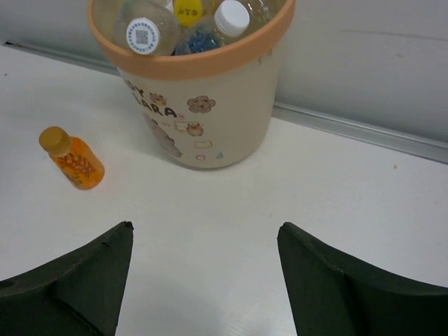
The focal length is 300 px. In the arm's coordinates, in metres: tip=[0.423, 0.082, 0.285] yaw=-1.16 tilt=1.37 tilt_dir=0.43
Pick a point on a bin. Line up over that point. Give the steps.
Bin: at (205, 106)
Going straight down, the gripper lands at: (234, 307)
Error right in the picture ≈ -0.016 m
Error up in the picture ≈ 0.206 m
Picture right, in the arm's axes = (cos(yaw), sin(yaw)) = (cos(-1.16), sin(-1.16)) = (0.399, -0.917)
Picture up, in the arm's axes = (-sin(yaw), cos(yaw)) = (0.917, 0.399)
Move = error right × picture right + error up × picture up = -0.016 × (0.399, -0.917) + 0.206 × (0.917, 0.399) = (0.183, 0.097) m
Target = tip + move = (0.423, 0.082) + (0.183, 0.097) = (0.606, 0.179) m
Length of the move = √(0.183² + 0.097²) = 0.207 m
Lined up to begin with (within 0.02 m)? 0.207 ≥ 0.02, so no
